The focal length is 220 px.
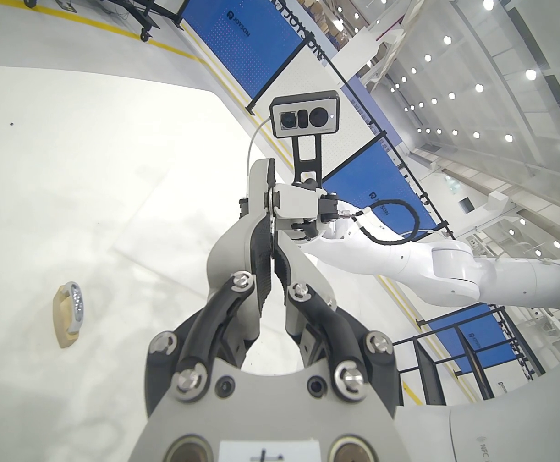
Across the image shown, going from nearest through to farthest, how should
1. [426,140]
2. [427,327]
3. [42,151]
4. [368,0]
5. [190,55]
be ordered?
1. [42,151]
2. [190,55]
3. [427,327]
4. [368,0]
5. [426,140]

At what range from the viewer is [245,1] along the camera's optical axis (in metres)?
2.53

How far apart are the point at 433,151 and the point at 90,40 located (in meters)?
7.38

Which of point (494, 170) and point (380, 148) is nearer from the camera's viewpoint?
point (380, 148)

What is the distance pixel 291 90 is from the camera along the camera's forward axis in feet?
9.28

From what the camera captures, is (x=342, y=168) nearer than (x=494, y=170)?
Yes

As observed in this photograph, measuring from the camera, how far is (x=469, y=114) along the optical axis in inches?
200.92

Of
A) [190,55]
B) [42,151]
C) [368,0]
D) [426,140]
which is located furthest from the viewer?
[426,140]

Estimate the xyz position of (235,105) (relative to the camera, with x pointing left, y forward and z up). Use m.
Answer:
(0.606, 2.987, 1.717)

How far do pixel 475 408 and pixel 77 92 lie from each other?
0.80m

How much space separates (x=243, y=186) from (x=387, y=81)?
7.41m

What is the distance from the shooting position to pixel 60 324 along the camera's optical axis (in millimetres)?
159

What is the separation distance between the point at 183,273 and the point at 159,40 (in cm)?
308.9

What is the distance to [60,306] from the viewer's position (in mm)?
157

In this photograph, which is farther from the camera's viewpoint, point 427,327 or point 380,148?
point 427,327

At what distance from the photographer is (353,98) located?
8.796ft

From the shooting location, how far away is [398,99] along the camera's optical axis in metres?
6.00

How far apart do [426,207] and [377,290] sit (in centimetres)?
134.9

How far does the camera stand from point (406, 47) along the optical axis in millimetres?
5389

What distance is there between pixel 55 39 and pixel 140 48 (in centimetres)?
81.3

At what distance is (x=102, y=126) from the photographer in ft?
1.00

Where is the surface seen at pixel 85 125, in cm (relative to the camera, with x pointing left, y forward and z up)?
(26.8, 28.4, 14.6)

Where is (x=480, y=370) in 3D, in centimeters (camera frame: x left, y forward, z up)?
(-150.9, 152.0, -105.0)
